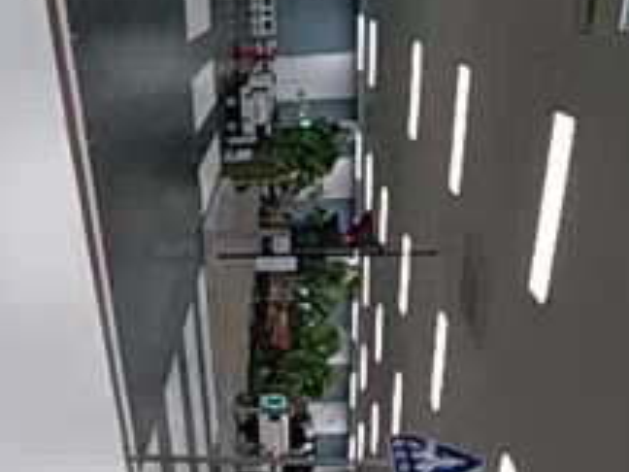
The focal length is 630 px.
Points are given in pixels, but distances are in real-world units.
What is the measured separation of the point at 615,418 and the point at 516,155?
2.261m

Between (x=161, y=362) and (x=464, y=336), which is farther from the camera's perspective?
(x=464, y=336)

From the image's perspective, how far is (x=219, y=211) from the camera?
7.869 metres

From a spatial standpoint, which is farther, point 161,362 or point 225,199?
point 225,199

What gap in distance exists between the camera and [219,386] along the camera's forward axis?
24.872ft

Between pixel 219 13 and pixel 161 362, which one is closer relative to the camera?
pixel 161 362

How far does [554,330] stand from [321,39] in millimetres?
11020

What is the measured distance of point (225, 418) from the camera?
8027mm

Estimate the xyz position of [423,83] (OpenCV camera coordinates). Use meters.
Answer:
(1.364, -1.966, 8.603)

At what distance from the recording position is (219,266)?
25.045 feet

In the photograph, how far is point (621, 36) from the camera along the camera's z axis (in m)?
3.548

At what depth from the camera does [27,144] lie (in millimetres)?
498

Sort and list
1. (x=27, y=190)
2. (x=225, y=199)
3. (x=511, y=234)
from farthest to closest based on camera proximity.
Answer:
(x=225, y=199)
(x=511, y=234)
(x=27, y=190)

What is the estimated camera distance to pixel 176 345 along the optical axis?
518.4 centimetres

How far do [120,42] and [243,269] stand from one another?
6.479 m

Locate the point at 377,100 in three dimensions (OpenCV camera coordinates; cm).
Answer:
(110.0, -249.9, 1221.1)

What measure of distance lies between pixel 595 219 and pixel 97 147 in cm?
282.5

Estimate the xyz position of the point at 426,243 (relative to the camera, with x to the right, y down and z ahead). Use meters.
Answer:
(1.415, 0.109, 8.537)

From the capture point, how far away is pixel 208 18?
7814 millimetres

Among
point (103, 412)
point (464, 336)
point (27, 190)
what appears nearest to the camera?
point (27, 190)

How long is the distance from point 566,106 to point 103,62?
284.2 centimetres

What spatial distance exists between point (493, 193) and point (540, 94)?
47.62 inches

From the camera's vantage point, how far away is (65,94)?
9.324ft
